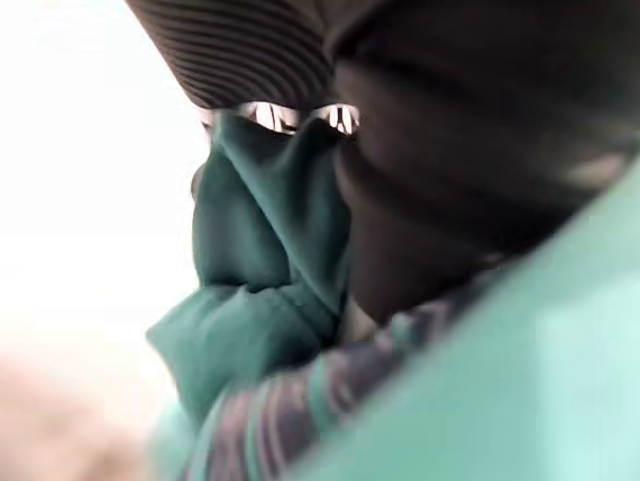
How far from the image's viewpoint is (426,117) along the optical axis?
0.066 m

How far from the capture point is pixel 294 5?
11.5 cm

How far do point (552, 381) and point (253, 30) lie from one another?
0.432 feet

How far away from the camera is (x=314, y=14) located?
0.376ft

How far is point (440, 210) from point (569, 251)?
24 millimetres

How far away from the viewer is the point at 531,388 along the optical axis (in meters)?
0.053

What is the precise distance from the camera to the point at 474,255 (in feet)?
0.231

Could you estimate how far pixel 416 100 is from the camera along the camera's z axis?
0.214ft

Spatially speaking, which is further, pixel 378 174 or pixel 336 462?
pixel 378 174

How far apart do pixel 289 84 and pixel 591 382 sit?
12.9 centimetres

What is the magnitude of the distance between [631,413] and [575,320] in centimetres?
1.5

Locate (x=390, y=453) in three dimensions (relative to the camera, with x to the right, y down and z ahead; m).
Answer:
(0.012, 0.035, 0.054)

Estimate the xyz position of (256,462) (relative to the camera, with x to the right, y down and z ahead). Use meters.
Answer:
(-0.015, 0.053, 0.078)

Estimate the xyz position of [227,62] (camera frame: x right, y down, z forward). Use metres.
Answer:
(-0.034, -0.065, 0.130)

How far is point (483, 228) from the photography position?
2.74 inches

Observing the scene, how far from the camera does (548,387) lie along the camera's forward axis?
5.2 centimetres

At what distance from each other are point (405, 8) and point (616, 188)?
5.2cm

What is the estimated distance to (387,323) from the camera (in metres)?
0.081

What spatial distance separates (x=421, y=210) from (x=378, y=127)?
20 mm
